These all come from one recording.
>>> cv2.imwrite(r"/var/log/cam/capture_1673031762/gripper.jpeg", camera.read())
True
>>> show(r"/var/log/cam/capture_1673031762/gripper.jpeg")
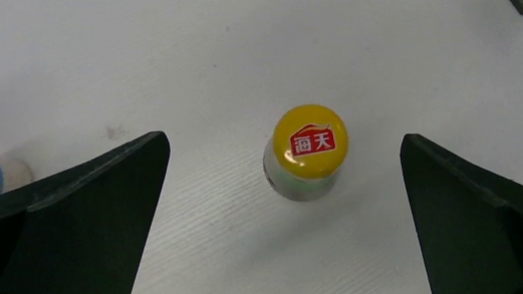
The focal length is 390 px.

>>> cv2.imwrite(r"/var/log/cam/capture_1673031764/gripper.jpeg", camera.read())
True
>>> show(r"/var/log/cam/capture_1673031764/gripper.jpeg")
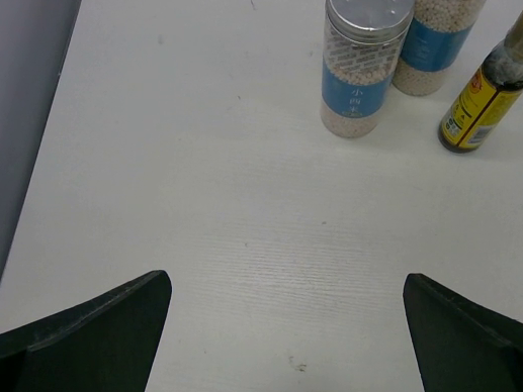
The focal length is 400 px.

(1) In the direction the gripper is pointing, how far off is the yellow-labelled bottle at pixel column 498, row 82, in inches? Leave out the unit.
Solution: 7.0
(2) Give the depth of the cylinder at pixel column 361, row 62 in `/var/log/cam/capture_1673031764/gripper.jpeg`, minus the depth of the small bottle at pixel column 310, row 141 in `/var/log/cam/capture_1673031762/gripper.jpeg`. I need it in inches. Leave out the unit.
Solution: 4.2
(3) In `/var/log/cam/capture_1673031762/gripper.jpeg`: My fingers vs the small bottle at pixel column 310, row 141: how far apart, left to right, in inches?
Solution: right: 0.4
